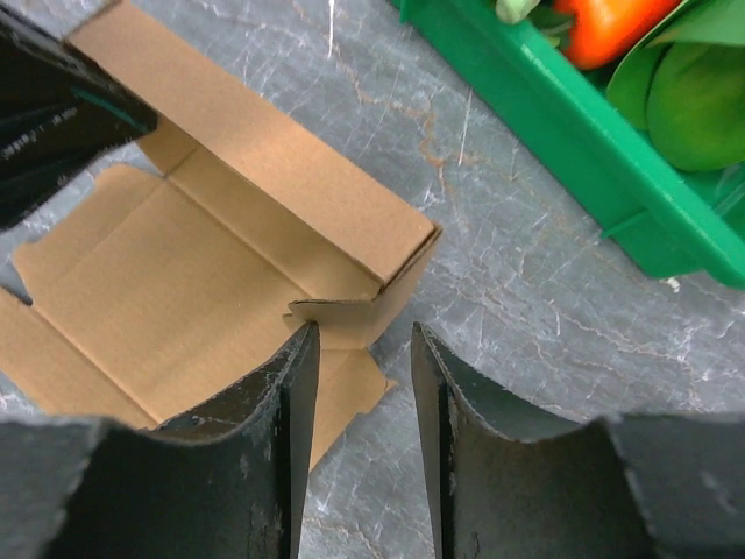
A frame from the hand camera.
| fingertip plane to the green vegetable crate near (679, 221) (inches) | 1.6 |
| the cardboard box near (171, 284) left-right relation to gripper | left |
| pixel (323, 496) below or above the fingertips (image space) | below |
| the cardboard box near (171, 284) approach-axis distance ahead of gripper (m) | 0.049 |
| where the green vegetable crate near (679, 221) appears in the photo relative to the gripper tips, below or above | above |
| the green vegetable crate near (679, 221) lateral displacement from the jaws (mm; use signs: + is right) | 118 |
